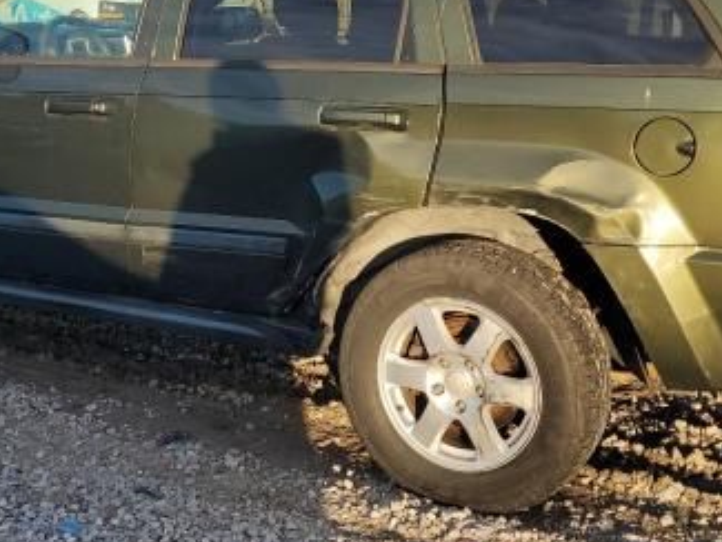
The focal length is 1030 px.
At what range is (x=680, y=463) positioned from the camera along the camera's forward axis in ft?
12.4

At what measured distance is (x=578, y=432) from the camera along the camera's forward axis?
323 cm

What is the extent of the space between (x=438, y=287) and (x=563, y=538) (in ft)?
2.81

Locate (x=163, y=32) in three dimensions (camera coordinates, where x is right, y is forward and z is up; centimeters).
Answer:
(-73, 370, 88)

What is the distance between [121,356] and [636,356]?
2.31m

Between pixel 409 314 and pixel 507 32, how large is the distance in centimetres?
96

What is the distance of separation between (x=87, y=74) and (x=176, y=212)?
64 cm

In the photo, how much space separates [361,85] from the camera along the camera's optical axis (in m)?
3.36

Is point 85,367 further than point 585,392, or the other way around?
point 85,367

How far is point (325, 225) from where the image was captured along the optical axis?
3.43 metres

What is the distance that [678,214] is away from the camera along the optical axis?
3052 millimetres

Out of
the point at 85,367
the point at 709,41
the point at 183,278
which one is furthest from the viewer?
the point at 85,367

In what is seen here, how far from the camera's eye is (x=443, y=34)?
332cm

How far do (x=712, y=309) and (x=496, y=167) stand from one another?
75 centimetres

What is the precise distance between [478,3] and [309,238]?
0.95 metres

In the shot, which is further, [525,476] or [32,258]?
[32,258]

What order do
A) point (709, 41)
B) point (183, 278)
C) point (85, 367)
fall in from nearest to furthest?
point (709, 41) < point (183, 278) < point (85, 367)

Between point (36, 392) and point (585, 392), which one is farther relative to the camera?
point (36, 392)

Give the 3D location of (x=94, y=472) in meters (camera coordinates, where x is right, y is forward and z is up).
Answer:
(-0.92, 3.58, -0.69)

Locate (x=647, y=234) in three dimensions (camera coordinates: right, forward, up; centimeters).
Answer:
(84, 308, 11)

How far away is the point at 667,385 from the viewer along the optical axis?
10.8ft

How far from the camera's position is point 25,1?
4.10 m

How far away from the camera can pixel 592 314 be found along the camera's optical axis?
3224 mm
